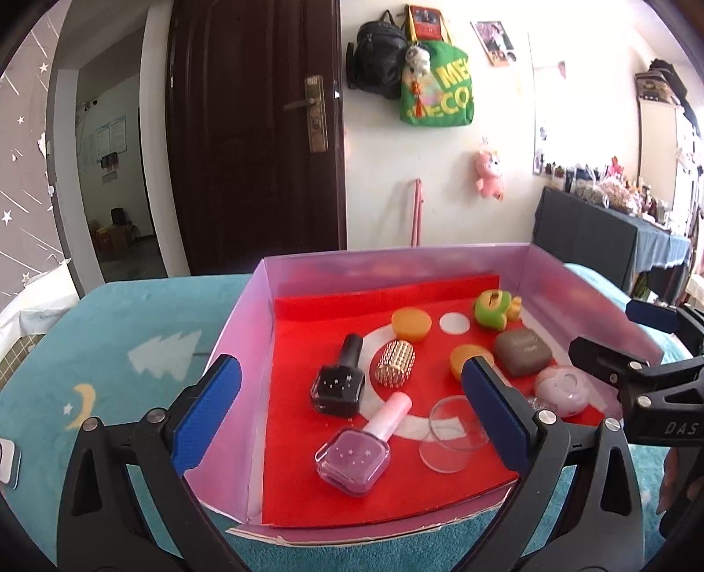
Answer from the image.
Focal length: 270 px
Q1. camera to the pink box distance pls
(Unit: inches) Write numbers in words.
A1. seven inches

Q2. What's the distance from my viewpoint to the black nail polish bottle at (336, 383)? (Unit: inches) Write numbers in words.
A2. seven inches

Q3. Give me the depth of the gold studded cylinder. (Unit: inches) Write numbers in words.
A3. seven inches

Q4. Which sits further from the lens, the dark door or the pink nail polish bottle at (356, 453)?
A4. the dark door

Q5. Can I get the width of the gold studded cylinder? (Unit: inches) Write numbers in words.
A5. one inch

